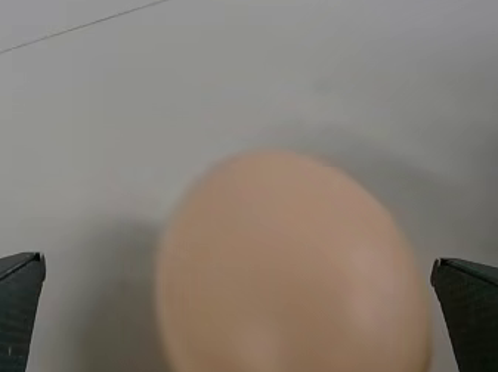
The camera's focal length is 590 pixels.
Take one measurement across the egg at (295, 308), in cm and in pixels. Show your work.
Actual size ≈ 4.3 cm
Edges: (170, 367), (412, 254)
Size in the image = √((412 - 170)² + (367 - 254)²) = 267 px
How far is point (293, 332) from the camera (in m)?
0.082
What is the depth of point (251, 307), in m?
0.084
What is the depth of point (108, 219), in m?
0.122
